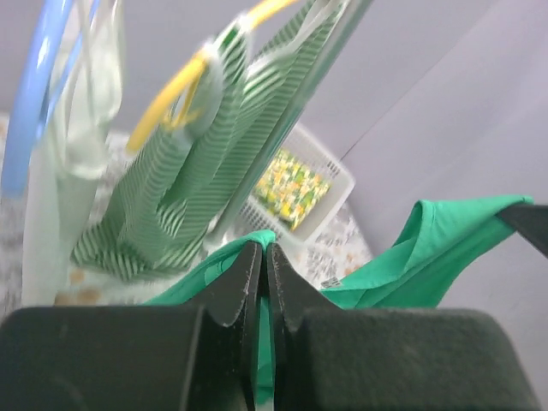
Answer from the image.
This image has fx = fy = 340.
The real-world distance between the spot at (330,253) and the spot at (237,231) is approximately 258 millimetres.
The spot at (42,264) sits 362 millimetres from the camera.
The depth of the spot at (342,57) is 764 millimetres.
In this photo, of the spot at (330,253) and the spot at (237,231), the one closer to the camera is the spot at (237,231).
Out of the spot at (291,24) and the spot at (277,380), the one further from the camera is the spot at (291,24).
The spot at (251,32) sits 247 millimetres from the camera.
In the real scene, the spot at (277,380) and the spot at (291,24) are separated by 424 millimetres, point to point.
